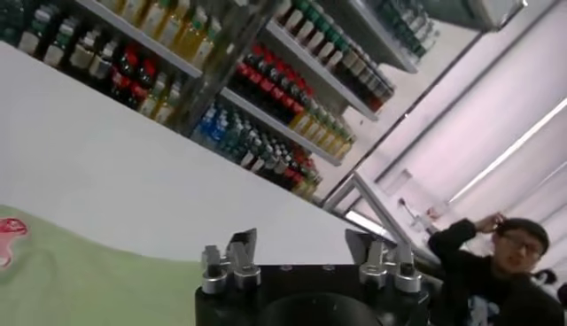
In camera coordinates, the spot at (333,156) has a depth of 179 centimeters.
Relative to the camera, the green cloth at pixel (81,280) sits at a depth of 25 centimeters.
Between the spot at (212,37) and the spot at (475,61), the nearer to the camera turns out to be the spot at (212,37).
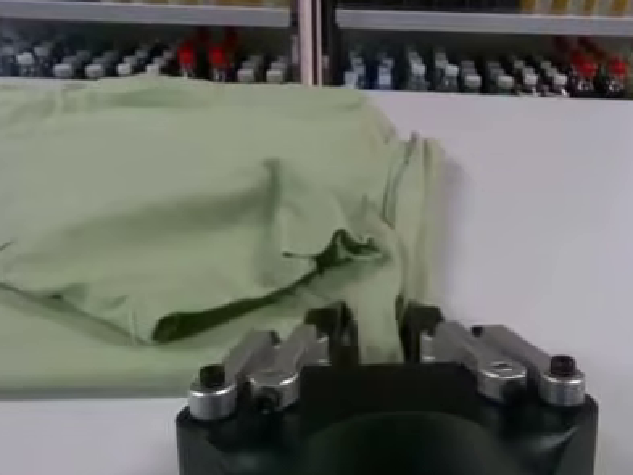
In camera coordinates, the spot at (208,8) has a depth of 123 centimeters.
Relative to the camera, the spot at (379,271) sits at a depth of 25 centimeters.
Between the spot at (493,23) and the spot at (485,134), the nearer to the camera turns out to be the spot at (485,134).
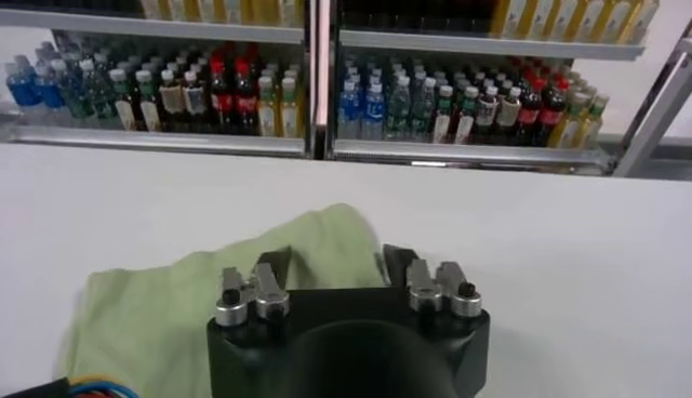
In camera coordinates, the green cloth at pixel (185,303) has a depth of 19 centimeters.
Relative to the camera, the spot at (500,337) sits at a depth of 19 centimeters.
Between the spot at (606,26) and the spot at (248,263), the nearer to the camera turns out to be the spot at (248,263).
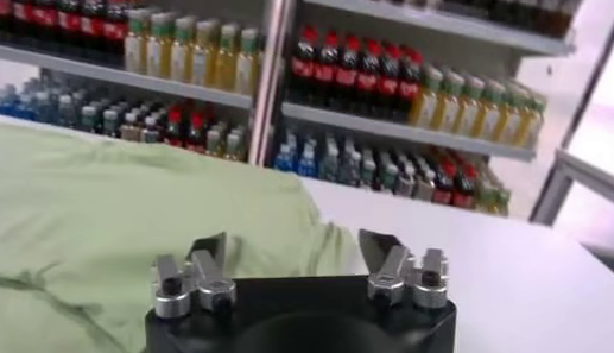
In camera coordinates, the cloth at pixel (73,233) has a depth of 32 centimeters.
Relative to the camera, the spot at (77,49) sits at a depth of 129 centimeters.
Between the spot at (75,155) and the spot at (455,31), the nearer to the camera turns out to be the spot at (75,155).
